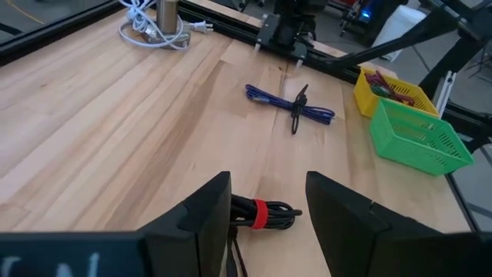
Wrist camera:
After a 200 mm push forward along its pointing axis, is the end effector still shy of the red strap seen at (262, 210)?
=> no
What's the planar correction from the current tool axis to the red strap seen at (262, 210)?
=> 5 mm right; 101 mm down
